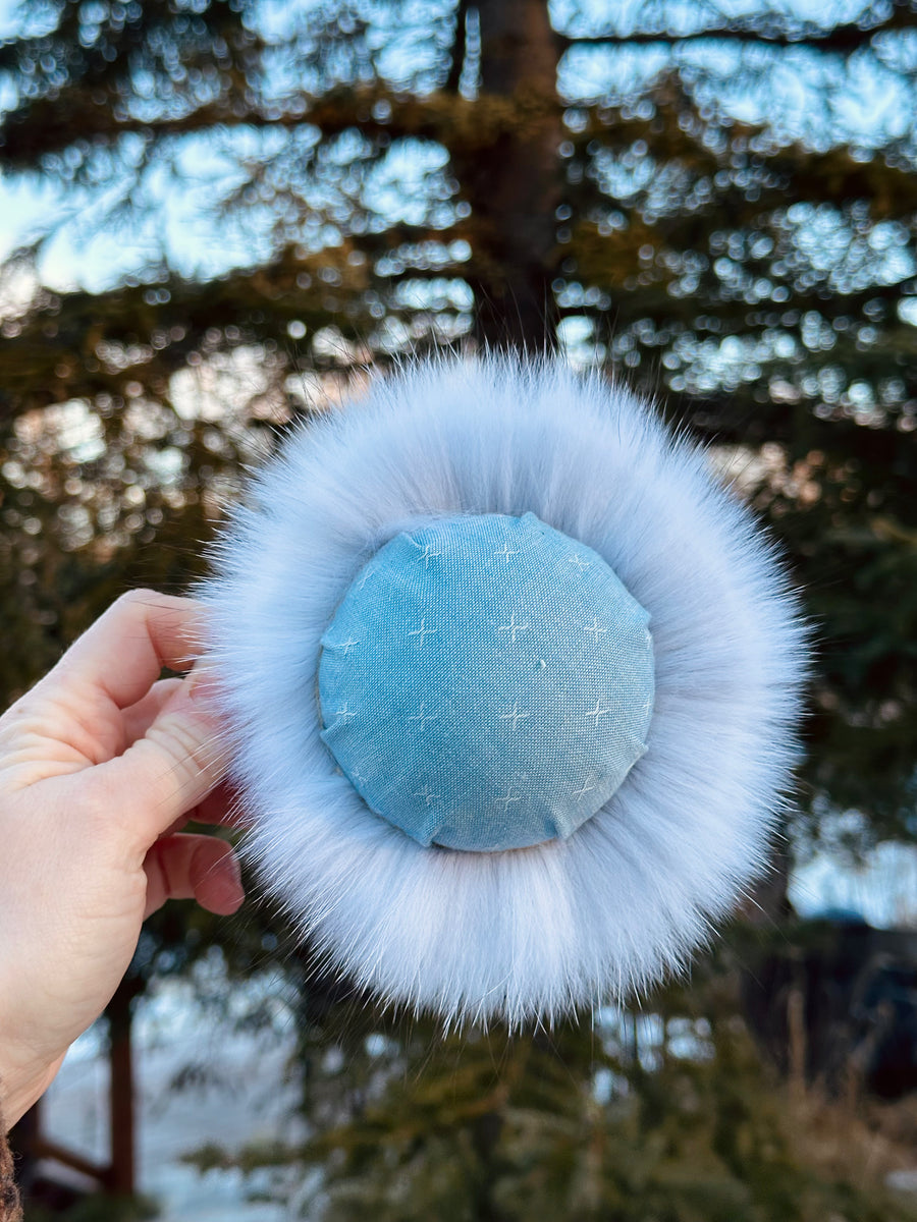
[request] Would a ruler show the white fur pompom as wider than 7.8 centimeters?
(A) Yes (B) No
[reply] (A) Yes
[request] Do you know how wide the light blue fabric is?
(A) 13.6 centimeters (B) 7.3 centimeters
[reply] (B) 7.3 centimeters
